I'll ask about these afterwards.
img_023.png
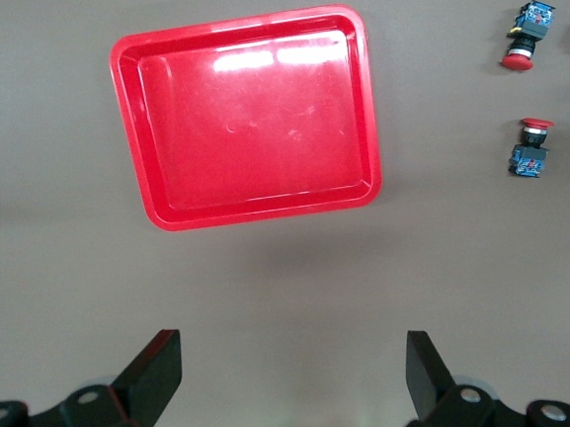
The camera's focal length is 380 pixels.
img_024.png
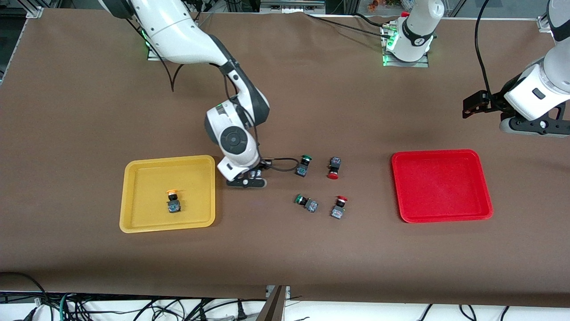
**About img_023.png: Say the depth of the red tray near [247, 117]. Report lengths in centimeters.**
~53 centimetres

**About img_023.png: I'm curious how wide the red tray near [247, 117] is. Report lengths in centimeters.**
~32 centimetres

